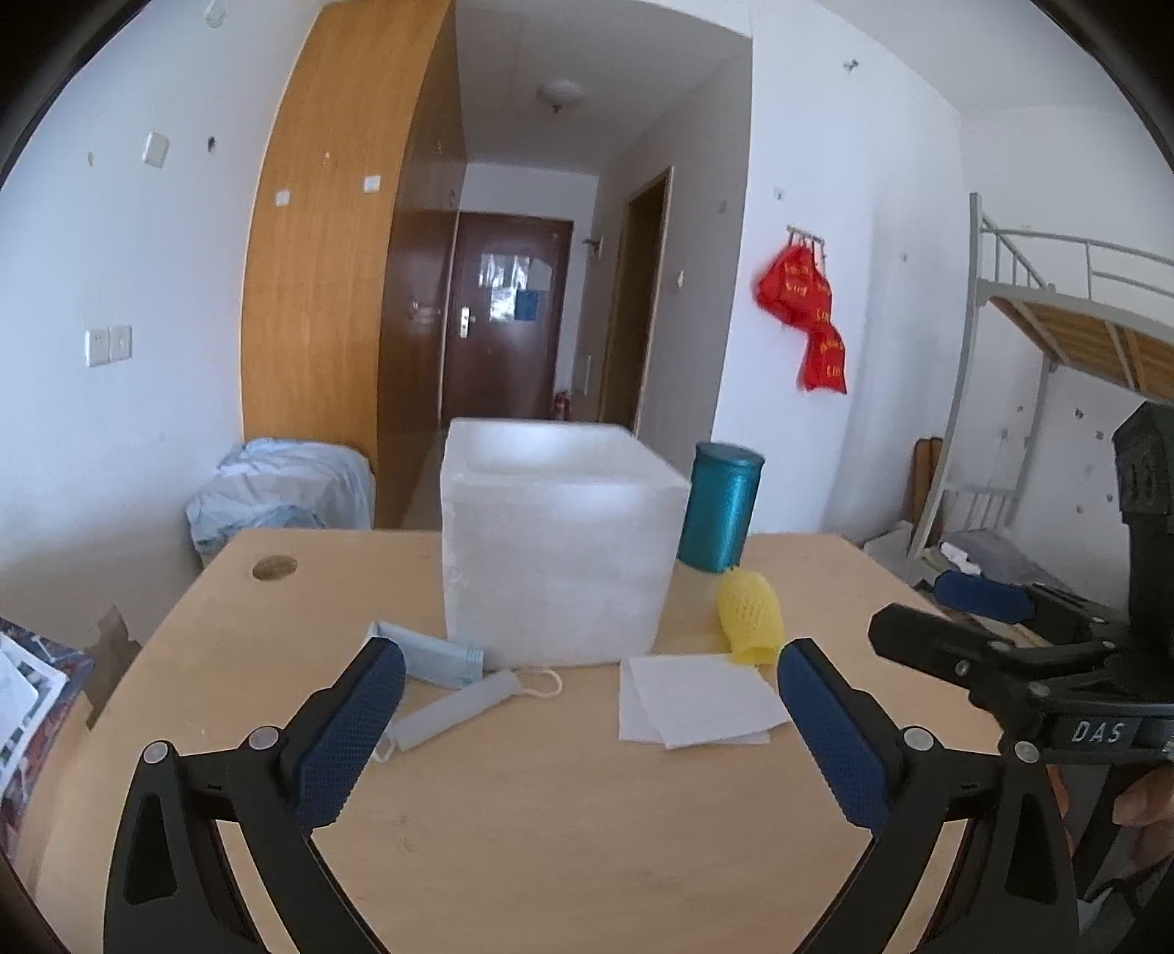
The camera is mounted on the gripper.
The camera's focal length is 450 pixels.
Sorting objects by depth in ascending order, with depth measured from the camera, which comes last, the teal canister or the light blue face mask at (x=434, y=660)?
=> the teal canister
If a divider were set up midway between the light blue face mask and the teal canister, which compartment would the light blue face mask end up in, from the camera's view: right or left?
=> left
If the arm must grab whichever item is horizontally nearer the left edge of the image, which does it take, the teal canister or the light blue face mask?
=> the light blue face mask
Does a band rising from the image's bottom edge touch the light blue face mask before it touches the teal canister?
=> yes
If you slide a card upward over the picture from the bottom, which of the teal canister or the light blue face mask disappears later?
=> the teal canister
